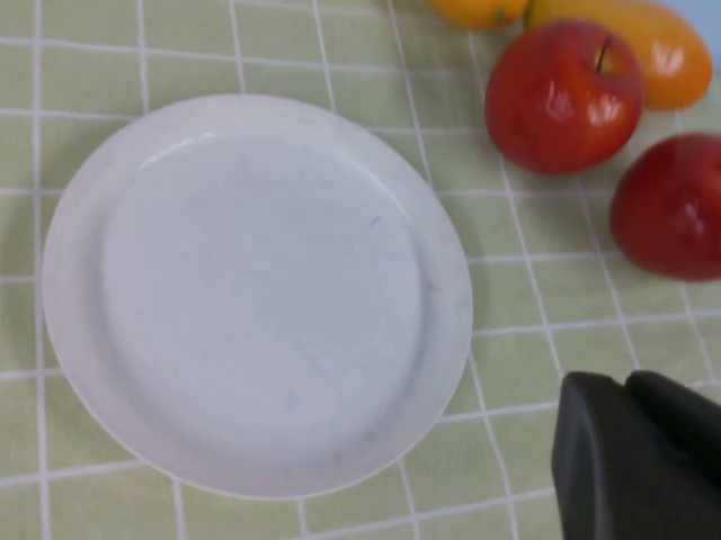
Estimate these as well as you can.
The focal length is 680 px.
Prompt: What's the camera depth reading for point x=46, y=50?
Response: 32.6 cm

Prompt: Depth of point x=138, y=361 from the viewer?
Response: 28.4 cm

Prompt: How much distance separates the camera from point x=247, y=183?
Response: 32.9 cm

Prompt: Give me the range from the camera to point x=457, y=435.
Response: 31.8 cm

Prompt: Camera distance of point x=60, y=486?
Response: 26.0 cm

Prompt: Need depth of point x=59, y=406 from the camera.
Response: 27.0 cm

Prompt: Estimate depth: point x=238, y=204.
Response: 32.3 cm

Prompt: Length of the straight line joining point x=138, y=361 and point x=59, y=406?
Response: 3.4 cm

